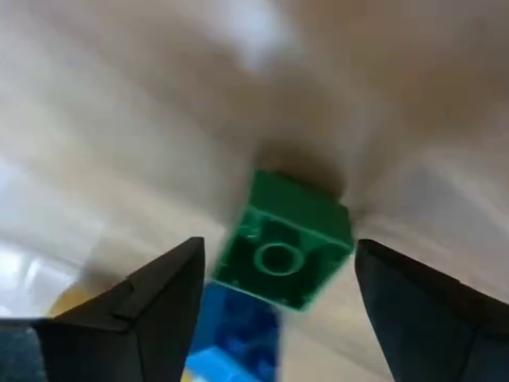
grip width for the green studded block at pixel x=288, y=247	30 millimeters
real distance the green studded block at pixel x=288, y=247 to the blue block at pixel x=240, y=323	43 millimeters
the green studded block at pixel x=288, y=247 observed depth	93 millimeters
